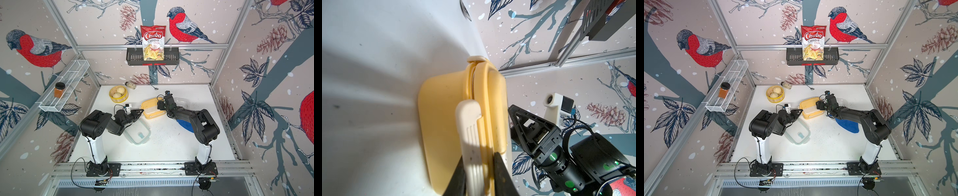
For point <593, 137> versus the latch at <469, 127>, closer to the camera is the latch at <469, 127>.
The depth of point <403, 26> minus the depth of point <485, 156> comes out to 3.3 cm.
From the camera's viewpoint, the closer of point <396, 53> and point <488, 29> is point <396, 53>.
Comparing point <548, 83> and point <368, 63>, the smaller distance from the camera belongs to point <368, 63>.
The 3D distance between point <396, 53> and the latch at <469, 127> comes to 9.2 cm.
The Euclidean distance from point <488, 29> to point <548, 83> measures 53.2 cm.
